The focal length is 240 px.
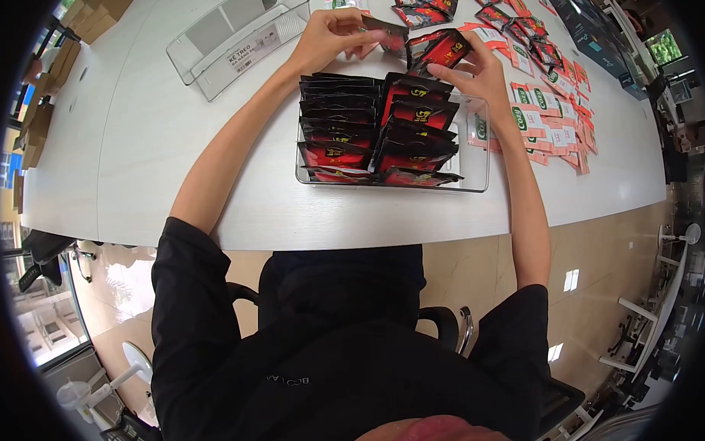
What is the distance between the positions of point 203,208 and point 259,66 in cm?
22.7

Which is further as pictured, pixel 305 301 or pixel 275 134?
pixel 305 301

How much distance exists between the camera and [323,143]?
0.20 m

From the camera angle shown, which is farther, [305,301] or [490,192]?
[305,301]

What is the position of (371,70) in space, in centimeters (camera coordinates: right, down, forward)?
(2.6, -21.5, 28.8)

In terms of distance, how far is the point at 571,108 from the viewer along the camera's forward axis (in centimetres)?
27.9

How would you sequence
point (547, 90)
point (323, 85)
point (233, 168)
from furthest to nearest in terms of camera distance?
point (547, 90)
point (233, 168)
point (323, 85)

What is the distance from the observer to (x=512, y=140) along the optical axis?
0.24m

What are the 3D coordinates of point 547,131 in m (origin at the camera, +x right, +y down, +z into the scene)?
(0.338, -0.148, 0.282)

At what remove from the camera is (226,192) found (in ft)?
0.88

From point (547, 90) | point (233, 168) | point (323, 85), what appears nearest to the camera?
point (323, 85)

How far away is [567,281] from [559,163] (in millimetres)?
1427

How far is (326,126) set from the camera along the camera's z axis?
204mm

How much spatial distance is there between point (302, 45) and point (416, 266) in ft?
1.71

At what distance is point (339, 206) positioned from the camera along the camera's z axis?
29.1 cm

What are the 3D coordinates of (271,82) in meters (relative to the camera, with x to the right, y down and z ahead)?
(-0.098, -0.162, 0.234)

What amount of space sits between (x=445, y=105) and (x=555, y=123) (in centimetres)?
30.2

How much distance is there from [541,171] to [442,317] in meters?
0.41

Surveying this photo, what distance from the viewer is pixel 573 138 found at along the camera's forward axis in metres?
0.28

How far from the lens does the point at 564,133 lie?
0.929 feet

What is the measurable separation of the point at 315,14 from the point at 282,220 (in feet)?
0.88

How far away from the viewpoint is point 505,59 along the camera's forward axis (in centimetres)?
28.9
